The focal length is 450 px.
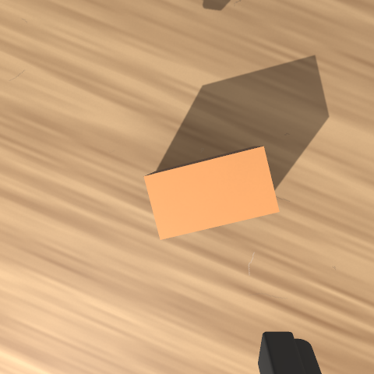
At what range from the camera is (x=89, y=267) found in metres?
0.225

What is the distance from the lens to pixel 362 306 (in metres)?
0.219

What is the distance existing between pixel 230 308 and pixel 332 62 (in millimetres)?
126

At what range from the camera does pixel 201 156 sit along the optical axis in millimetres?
217

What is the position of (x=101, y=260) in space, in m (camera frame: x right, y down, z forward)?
(-0.043, 0.037, 0.225)

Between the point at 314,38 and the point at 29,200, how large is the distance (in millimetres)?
158

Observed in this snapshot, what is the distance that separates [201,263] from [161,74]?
0.094m

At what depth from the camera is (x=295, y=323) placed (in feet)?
0.728

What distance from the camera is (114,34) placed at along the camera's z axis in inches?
8.43

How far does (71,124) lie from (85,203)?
40 millimetres

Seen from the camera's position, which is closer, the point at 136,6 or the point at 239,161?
the point at 239,161

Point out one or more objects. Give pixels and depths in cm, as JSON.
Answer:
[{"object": "block", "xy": [211, 192], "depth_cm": 18.0}]

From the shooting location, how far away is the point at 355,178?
0.702 ft

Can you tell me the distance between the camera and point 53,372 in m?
0.232

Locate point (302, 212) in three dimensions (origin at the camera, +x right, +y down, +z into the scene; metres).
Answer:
(0.055, 0.012, 0.217)

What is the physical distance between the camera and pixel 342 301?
220 mm

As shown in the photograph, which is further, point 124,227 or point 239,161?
point 124,227
